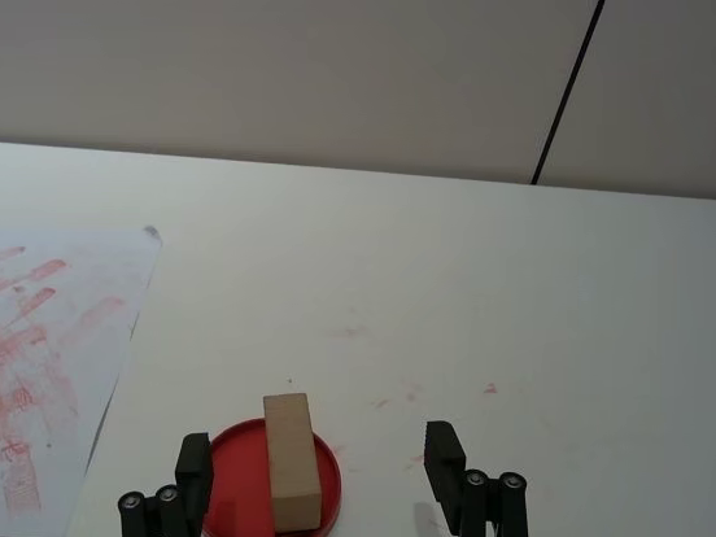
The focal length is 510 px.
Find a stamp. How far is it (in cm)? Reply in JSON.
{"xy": [291, 459], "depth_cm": 19.5}
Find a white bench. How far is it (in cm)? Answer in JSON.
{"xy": [540, 286], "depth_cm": 34.6}
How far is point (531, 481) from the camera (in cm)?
24.5
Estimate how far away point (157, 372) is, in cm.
27.7
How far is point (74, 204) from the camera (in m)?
0.37
